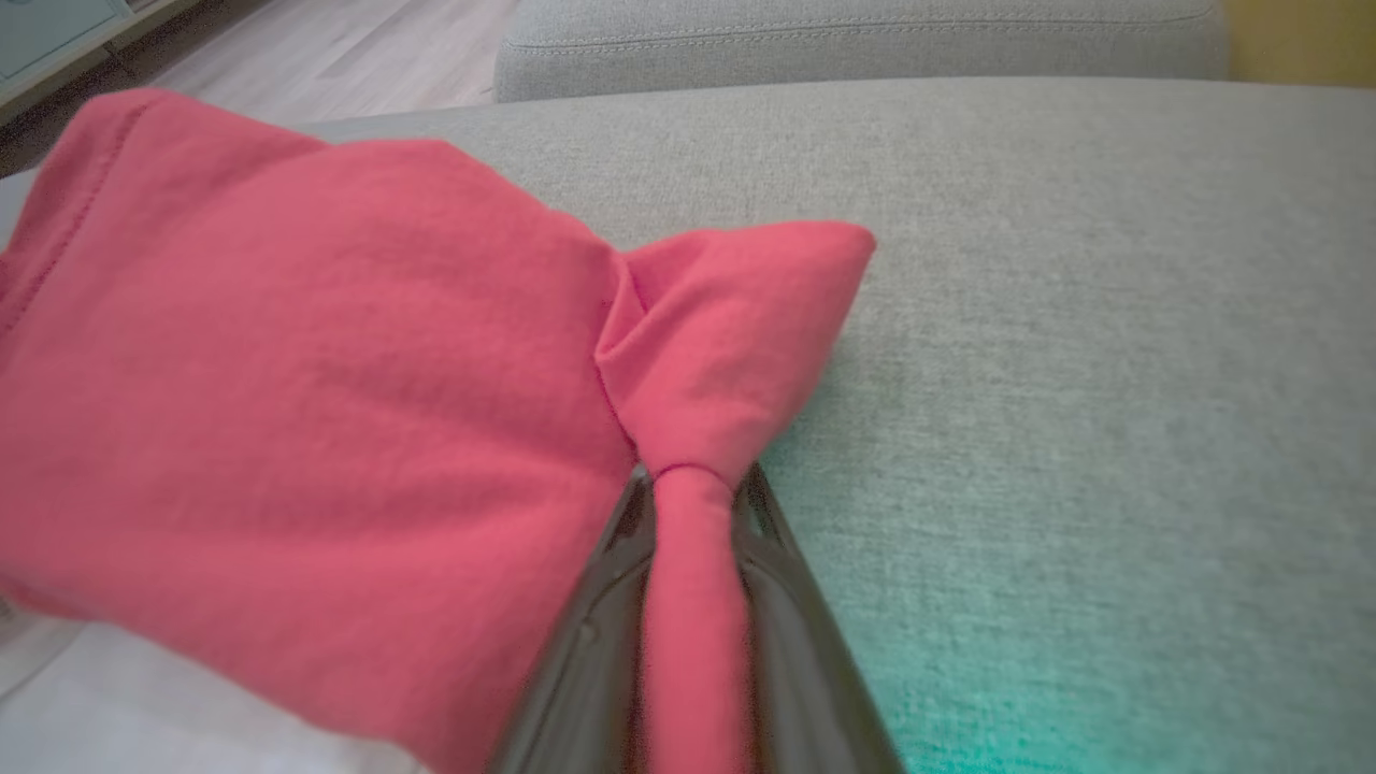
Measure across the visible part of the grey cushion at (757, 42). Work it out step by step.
True size ≈ 51.3 cm
Edge pixels: (500, 51), (1226, 27)
Size in the image = sqrt((1226 - 500)^2 + (51 - 27)^2) = 726 px
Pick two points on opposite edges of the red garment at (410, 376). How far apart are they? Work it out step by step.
True size ≈ 10.5 cm
Edge pixels: (339, 730), (457, 151)
Size in the image = sqrt((457 - 339)^2 + (730 - 151)^2) = 591 px
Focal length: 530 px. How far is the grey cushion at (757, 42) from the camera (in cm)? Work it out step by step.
Distance = focal length * true size / size in the image = 530 * 51.3 / 726 = 37.5 cm
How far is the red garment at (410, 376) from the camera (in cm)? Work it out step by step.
Distance = focal length * true size / size in the image = 530 * 10.5 / 591 = 9.4 cm
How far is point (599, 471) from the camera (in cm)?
10.0
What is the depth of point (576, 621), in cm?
6.9
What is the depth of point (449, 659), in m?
0.076
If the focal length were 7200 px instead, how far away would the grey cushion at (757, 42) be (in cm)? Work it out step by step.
Distance = focal length * true size / size in the image = 7200 * 51.3 / 726 = 508.8 cm
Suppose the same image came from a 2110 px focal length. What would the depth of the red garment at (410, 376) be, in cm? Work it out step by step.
Distance = focal length * true size / size in the image = 2110 * 10.5 / 591 = 37.5 cm
